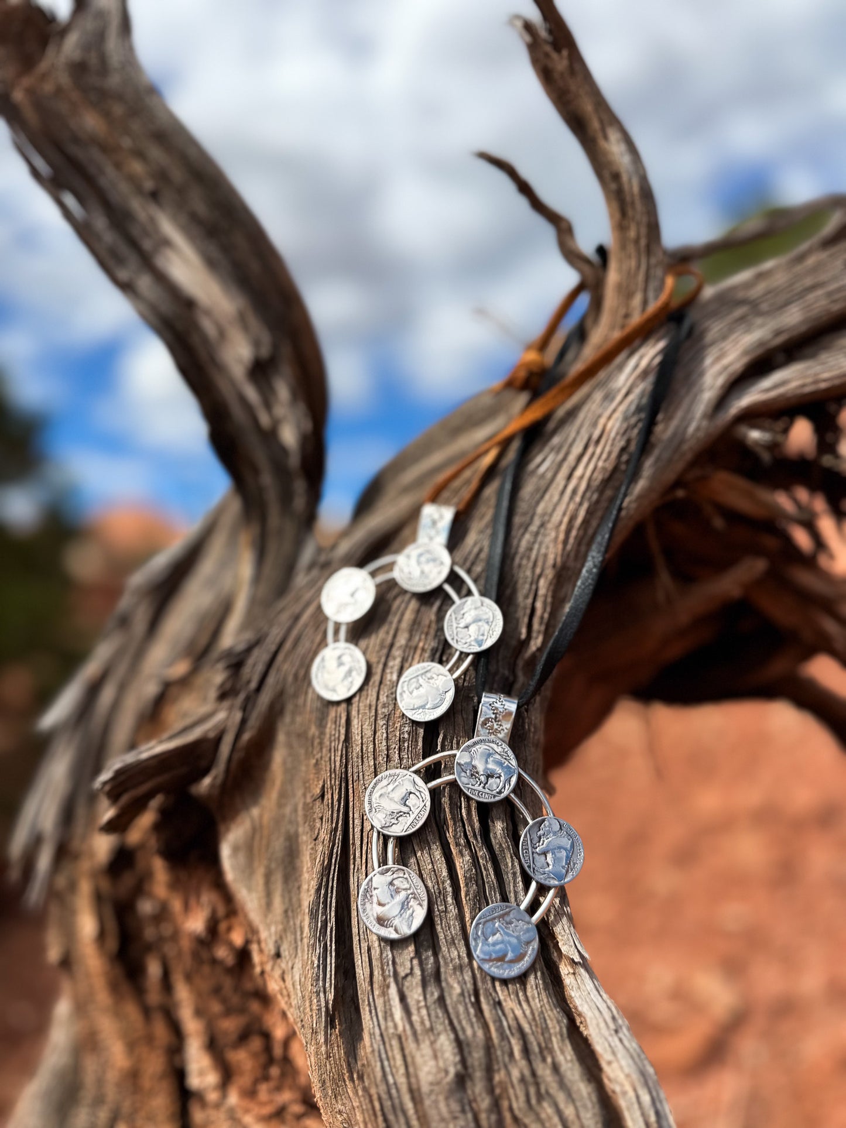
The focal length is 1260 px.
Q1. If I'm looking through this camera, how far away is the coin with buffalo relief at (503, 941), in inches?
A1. Approx. 13.5 inches.

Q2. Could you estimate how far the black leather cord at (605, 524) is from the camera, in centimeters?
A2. Approx. 42.8 centimeters.

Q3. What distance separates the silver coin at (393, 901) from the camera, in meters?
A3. Approx. 0.353 meters.

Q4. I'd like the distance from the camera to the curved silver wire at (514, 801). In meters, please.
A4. Approx. 0.371 meters.

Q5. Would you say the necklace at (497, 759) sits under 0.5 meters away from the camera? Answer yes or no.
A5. Yes.

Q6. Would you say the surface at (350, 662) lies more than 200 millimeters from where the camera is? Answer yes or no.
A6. Yes.

